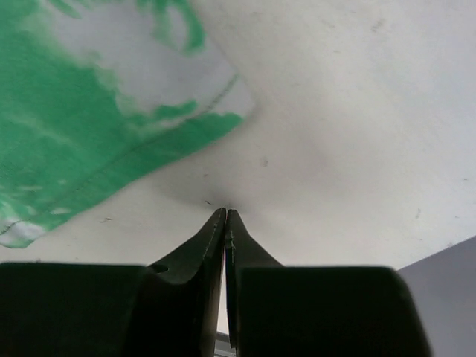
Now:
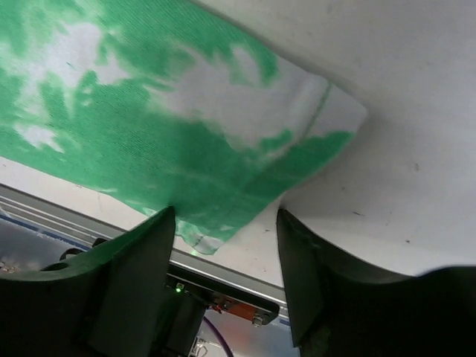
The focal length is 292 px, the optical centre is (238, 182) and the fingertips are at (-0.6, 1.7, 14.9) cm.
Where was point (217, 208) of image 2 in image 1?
[61, 182]
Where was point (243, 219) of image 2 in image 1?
[91, 199]
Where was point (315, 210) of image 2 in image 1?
[175, 195]
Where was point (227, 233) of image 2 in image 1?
[58, 218]
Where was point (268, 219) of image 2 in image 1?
[114, 205]
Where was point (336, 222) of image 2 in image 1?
[186, 210]
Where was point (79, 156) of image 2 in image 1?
out of view
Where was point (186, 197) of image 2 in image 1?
[23, 161]
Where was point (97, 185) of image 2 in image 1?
out of view
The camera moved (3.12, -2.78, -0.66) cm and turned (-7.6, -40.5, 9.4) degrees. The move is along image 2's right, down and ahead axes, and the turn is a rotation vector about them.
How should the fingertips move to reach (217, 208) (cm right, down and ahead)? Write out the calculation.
Same point in image 1: (61, 182)
Lens distortion: small
With the camera's turn undone = (61, 182) rotated by (7.6, 40.5, -9.4) degrees = (284, 153)
Shift in x = 284 - 217 = 67 px
Pixels from centre = 284 - 238 = 46 px
Depth = (focal length × move right - pixels from centre × move ahead) / shift = (292 × 3.12 - 46 × (-0.66)) / 67 = (911.04 - (-30.36)) / 67 = 941.4 / 67 = 14.1 cm
Right of the camera = (x - centre x) × depth / focal length = (217 - 238) × 14.1 / 292 = -1.0 cm
Down from the camera = (y - centre y) × depth / focal length = (208 - 182) × 14.1 / 292 = 1.3 cm
From the fingertips = (right, down, depth) - fingertips = (-1.0, 1.3, 14.1) - (-0.6, 1.7, 14.9) = (-0.4, -0.4, -0.8) cm
Is that point where the fingertips would close? yes
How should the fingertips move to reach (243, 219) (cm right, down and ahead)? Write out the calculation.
Same point in image 1: (91, 199)
Lens distortion: small
With the camera's turn undone = (91, 199) rotated by (7.6, 40.5, -9.4) degrees = (310, 164)
Shift in x = 310 - 243 = 67 px
Pixels from centre = 310 - 238 = 72 px
Depth = (focal length × move right - pixels from centre × move ahead) / shift = (292 × 3.12 - 72 × (-0.66)) / 67 = (911.04 - (-47.52)) / 67 = 958.56 / 67 = 14.3 cm
Right of the camera = (x - centre x) × depth / focal length = (243 - 238) × 14.3 / 292 = 0.2 cm
Down from the camera = (y - centre y) × depth / focal length = (219 - 182) × 14.3 / 292 = 1.8 cm
From the fingertips = (right, down, depth) - fingertips = (0.2, 1.8, 14.3) - (-0.6, 1.7, 14.9) = (0.8, 0.1, -0.6) cm
Is that point where the fingertips would close? yes
